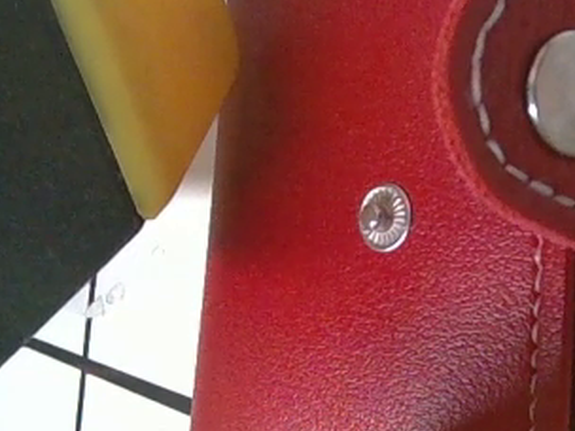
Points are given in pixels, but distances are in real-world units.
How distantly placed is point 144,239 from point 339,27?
9.9 centimetres

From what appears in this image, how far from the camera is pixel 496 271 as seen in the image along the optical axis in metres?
0.086

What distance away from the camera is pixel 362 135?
10.4 centimetres

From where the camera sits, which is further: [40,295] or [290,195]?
[290,195]

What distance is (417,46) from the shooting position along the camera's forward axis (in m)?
0.098

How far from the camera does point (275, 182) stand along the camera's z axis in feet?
0.385

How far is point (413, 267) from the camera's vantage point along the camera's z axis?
0.311 feet

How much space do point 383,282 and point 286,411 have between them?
0.087 feet

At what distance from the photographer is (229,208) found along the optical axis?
12.7 cm

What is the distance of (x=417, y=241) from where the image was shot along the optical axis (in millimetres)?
95

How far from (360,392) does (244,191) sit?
0.132 ft

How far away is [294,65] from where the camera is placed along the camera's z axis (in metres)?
0.117

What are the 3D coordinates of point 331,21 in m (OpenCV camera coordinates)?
(0.007, -0.029, 0.111)

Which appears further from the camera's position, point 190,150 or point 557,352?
point 190,150

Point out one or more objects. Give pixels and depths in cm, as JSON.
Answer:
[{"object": "red wallet", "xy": [371, 254], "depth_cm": 10.0}]

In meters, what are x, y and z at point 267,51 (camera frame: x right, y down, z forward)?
(-0.003, -0.026, 0.122)

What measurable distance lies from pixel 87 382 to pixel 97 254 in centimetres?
13.0

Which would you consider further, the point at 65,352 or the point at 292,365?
the point at 65,352
